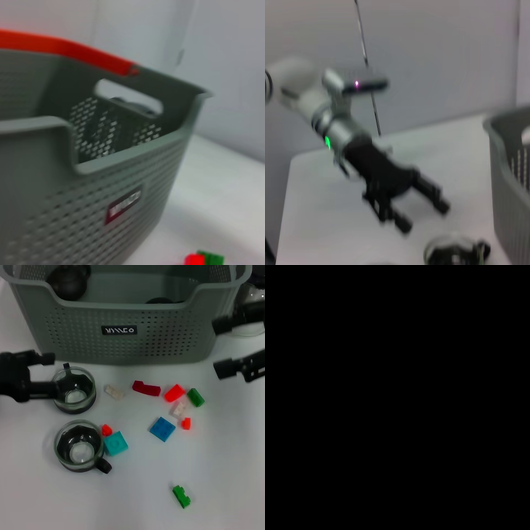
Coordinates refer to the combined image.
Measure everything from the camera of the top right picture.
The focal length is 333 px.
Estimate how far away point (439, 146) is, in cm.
74.3
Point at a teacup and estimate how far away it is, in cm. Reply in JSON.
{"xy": [456, 252], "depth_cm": 45.1}
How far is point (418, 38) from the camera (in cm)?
74.7
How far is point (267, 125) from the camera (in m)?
0.807
